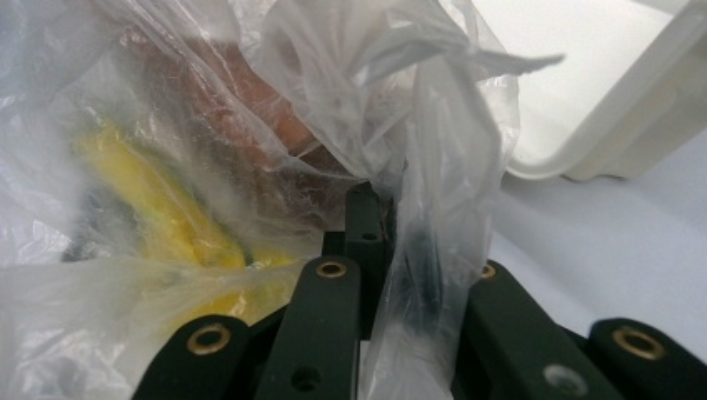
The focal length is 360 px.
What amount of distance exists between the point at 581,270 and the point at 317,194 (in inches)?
3.88

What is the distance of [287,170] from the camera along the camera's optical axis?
0.126 metres

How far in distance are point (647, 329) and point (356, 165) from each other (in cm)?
7.3

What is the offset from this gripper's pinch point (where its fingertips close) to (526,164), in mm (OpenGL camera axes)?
(50, 19, -11)

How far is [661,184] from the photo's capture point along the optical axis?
0.149 metres

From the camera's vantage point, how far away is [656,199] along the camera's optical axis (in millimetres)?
145

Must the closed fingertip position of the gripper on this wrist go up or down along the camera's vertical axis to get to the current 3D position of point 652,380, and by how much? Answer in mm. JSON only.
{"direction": "down", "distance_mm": 18}

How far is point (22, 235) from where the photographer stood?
12.5 centimetres

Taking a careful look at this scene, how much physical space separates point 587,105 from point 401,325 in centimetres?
15.6

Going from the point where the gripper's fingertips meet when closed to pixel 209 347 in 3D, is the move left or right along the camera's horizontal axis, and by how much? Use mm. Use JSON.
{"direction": "left", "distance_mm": 30}

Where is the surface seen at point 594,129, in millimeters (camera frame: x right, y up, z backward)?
(70, 21, -105)

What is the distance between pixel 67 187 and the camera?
13.9 cm

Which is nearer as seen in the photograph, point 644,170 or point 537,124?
point 644,170

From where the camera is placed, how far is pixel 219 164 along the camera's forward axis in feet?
0.456

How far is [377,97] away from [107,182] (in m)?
0.111

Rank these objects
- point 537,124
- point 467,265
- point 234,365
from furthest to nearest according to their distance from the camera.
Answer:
point 537,124, point 467,265, point 234,365

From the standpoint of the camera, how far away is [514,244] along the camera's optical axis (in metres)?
0.136

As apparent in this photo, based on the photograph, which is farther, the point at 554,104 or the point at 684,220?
the point at 554,104

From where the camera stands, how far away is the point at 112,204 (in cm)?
13.3

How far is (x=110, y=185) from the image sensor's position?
0.455ft

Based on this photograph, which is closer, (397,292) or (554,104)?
(397,292)

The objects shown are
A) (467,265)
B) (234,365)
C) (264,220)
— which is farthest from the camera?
(264,220)

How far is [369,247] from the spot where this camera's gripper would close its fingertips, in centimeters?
3.5

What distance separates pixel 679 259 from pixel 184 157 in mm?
191

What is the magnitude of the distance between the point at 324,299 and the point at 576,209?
12.4cm

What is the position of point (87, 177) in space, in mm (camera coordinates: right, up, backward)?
(-105, 9, -142)

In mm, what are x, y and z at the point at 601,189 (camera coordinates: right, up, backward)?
(102, 4, -148)
